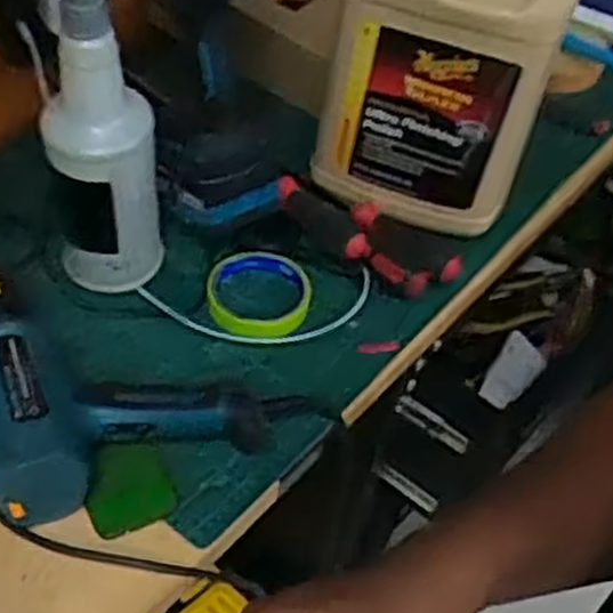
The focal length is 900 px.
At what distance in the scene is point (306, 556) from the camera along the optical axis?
0.971 meters

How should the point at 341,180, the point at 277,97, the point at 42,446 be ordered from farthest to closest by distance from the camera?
the point at 277,97 > the point at 341,180 > the point at 42,446

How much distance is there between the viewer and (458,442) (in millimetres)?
872

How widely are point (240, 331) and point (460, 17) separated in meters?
0.281

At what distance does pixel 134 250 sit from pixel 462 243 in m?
0.307

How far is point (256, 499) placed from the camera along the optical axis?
2.159 feet

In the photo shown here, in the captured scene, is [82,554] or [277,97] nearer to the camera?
[82,554]

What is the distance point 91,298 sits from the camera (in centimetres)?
74.7

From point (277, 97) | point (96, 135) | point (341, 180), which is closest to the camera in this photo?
point (96, 135)

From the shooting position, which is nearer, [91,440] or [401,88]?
[91,440]

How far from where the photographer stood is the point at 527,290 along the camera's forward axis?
1.090 meters

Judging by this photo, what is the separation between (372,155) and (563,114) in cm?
31.0

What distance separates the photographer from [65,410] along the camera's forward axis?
61.8 cm

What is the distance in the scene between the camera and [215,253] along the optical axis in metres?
0.789

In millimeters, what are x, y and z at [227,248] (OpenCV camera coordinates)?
(-69, -49, 788)

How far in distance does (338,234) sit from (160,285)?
16.4cm

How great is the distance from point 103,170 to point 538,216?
16.69 inches

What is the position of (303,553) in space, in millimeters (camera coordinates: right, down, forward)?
(-3, 270, 968)

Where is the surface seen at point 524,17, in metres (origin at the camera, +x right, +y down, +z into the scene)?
(0.153, -0.203, 0.712)

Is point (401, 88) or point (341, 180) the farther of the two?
point (341, 180)

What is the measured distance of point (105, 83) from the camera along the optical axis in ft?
2.123

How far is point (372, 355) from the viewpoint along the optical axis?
29.61 inches

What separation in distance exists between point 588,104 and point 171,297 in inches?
20.21
